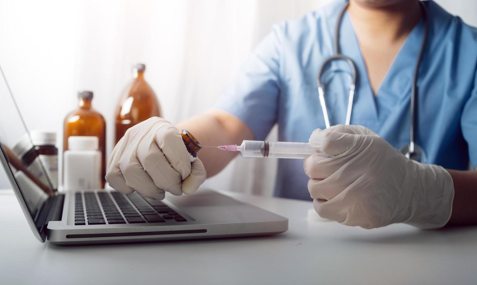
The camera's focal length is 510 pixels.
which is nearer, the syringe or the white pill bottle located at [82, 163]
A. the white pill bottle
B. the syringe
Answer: B
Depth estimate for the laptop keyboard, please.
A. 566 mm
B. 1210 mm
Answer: A
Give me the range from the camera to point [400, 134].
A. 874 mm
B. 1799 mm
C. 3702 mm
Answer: A
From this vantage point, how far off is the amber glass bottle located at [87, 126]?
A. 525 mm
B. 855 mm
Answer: B
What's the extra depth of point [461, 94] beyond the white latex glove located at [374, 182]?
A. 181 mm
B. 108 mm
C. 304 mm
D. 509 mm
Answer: C
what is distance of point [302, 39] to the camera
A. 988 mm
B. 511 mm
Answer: A
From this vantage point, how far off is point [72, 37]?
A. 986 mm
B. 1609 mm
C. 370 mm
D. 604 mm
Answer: A
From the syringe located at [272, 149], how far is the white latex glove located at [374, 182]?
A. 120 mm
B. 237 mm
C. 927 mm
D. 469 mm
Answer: A
